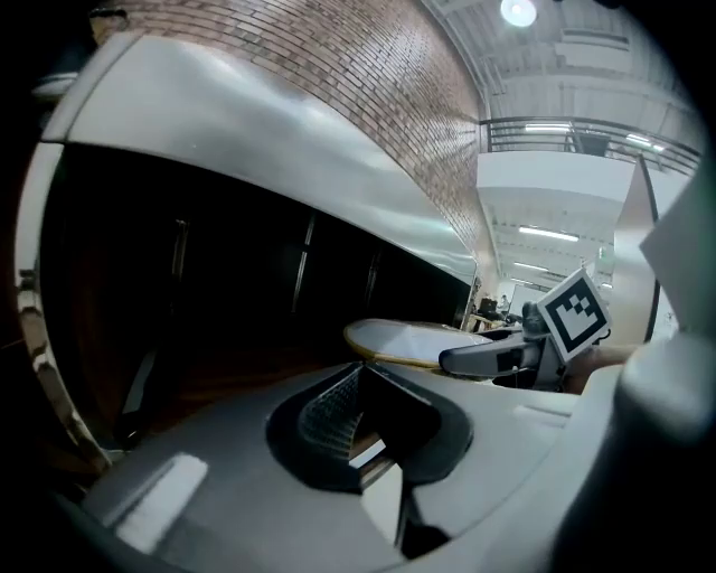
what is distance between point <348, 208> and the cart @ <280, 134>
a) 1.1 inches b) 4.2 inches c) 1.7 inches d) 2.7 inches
d
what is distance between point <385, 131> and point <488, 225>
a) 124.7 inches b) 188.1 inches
a
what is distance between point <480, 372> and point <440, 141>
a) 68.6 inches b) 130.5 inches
a
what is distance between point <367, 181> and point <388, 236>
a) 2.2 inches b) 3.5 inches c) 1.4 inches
a
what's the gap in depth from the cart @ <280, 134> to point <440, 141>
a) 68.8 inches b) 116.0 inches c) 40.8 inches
c
